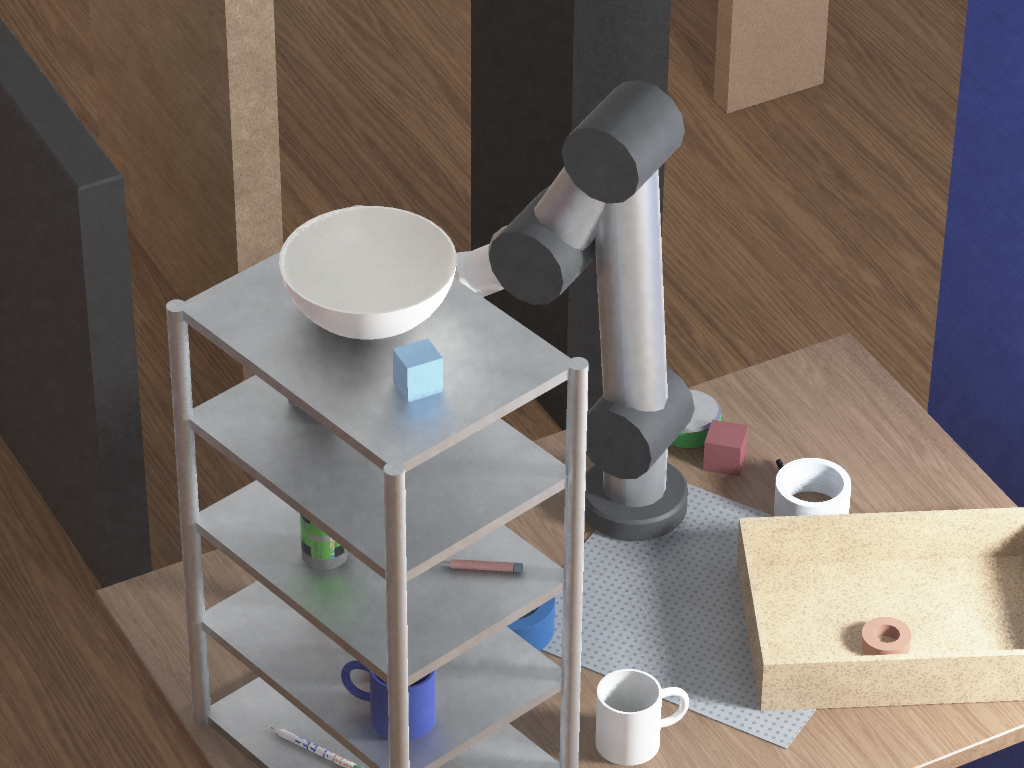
measured depth of the mug seen at (632, 716) ... 4.40 m
sensor-to-bowl seen at (368, 270) distance ... 4.14 m
the block seen at (418, 370) depth ... 3.96 m
the spot at (784, 609) observed depth ... 4.65 m
lens-to-spot at (285, 706) distance ... 4.50 m
measured depth of the spot at (634, 758) ... 4.44 m
